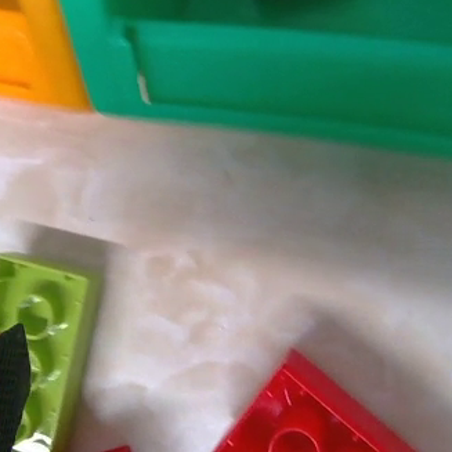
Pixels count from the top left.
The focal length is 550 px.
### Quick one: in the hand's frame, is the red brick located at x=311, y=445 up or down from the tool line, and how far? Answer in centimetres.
The gripper should go 5.1cm down.

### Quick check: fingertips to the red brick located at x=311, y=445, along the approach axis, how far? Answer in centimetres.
2.0cm forward.

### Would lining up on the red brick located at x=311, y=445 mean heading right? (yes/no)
yes

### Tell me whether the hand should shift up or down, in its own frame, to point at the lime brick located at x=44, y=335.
It's down.

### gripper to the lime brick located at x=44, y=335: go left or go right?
Easy: left.

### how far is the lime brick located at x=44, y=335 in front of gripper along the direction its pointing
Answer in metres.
Around 0.053m to go.

